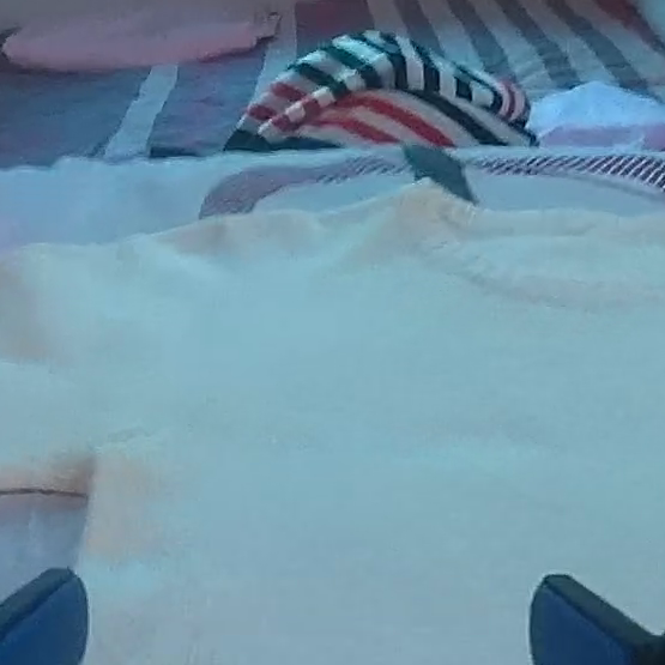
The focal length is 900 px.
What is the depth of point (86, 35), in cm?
157.4
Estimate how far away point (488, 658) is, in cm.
21.2
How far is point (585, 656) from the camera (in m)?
0.12
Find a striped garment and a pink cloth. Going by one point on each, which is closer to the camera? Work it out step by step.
Striped garment: pixel (366, 89), depth: about 87.8 cm
Pink cloth: pixel (126, 40), depth: about 155.9 cm
Comparison: 87.8 < 155.9
Closer to the camera: striped garment
